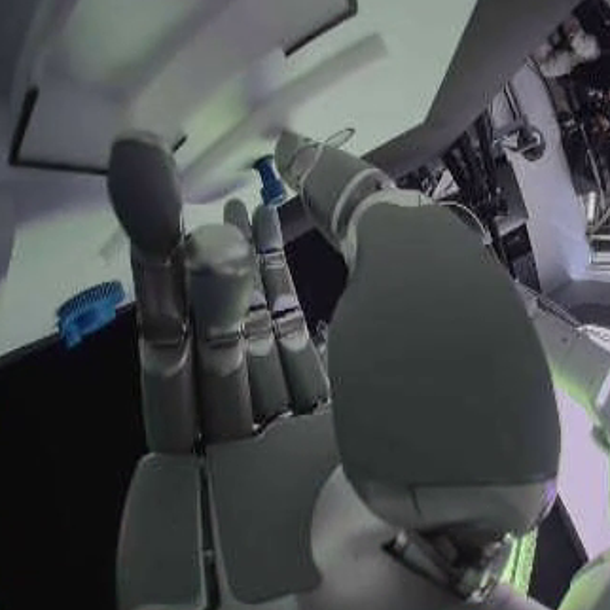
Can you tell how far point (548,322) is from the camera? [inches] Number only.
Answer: 13.5
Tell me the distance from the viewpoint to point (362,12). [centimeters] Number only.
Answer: 6.1
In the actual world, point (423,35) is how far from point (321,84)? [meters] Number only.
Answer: 0.056
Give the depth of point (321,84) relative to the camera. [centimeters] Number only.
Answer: 8.6
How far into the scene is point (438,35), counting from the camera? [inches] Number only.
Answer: 3.3
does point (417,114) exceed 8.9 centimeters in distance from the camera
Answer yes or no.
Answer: Yes
